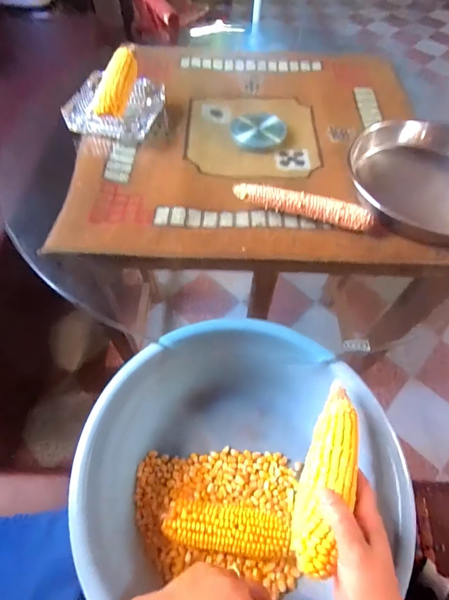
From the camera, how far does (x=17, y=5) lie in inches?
51.17

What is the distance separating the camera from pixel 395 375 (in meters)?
1.06

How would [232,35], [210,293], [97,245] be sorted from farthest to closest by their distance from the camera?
[232,35]
[210,293]
[97,245]

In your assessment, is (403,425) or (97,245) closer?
(97,245)

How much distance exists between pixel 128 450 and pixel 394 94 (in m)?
0.86

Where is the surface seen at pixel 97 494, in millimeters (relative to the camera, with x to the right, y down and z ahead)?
(-134, 205, 357)

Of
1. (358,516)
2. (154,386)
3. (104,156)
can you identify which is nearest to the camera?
(358,516)

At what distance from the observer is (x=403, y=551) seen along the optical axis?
0.33 m

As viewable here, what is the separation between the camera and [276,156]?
2.122 feet

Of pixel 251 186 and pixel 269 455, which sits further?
pixel 251 186

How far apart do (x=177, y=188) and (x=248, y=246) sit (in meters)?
0.18

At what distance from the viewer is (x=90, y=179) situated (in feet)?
1.88

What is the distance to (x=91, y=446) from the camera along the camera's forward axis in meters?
0.36

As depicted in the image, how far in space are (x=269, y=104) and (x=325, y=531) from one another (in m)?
0.75

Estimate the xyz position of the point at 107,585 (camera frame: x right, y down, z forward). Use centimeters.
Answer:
(-11.0, 26.7, 31.7)

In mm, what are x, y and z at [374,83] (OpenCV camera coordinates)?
(337, -483, 756)

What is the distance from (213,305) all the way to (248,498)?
829 millimetres

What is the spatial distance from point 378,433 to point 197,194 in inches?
17.54

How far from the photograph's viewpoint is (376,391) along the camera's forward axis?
1058 mm

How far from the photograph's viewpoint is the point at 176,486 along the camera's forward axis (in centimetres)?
44.1

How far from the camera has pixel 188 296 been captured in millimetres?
1189

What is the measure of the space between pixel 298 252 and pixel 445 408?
79.3 centimetres

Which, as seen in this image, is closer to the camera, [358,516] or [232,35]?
[358,516]
